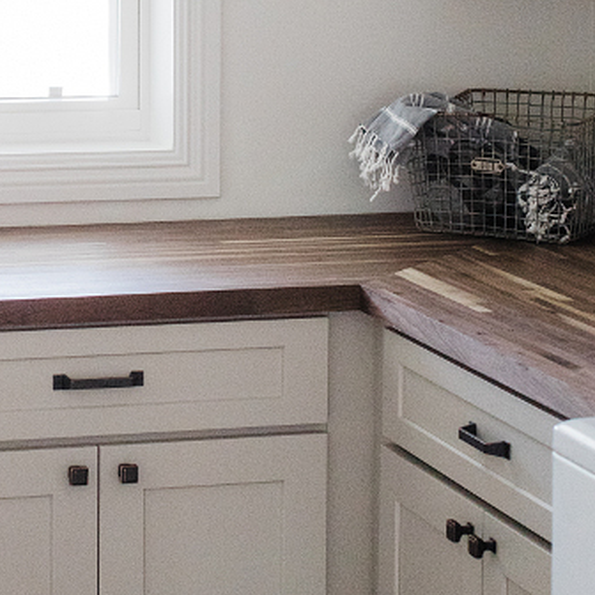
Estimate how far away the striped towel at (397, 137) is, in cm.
298.0
